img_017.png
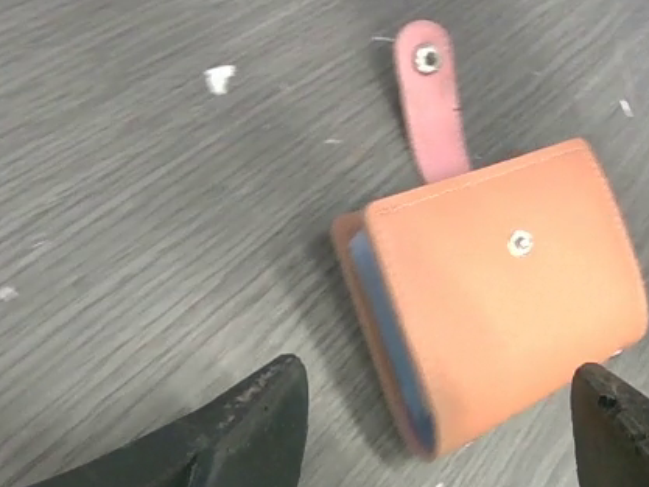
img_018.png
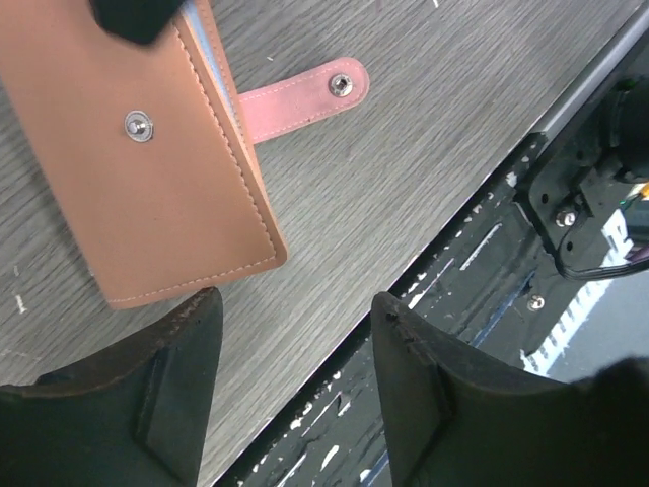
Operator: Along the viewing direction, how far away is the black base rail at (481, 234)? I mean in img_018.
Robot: 10.2 in, roughly.
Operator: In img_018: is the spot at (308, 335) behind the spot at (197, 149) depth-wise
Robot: yes
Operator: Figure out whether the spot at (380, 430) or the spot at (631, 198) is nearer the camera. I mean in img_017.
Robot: The closer one is the spot at (380, 430).
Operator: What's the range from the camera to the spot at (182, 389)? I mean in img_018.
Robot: Depth: 3.9 in.
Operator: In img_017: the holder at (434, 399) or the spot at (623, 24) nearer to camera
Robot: That would be the holder at (434, 399).
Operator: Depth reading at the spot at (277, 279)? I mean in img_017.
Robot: Estimated at 7.7 in.
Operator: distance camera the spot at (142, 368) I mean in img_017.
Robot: Close to 6.8 in.
